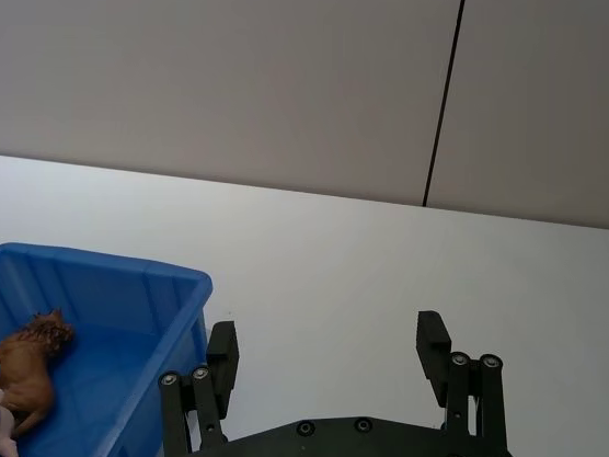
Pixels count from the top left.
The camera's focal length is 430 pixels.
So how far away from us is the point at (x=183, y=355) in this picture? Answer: 28.9 centimeters
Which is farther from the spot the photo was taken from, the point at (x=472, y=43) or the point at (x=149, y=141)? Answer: the point at (x=149, y=141)
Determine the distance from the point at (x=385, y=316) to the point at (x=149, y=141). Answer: 37.7 centimeters
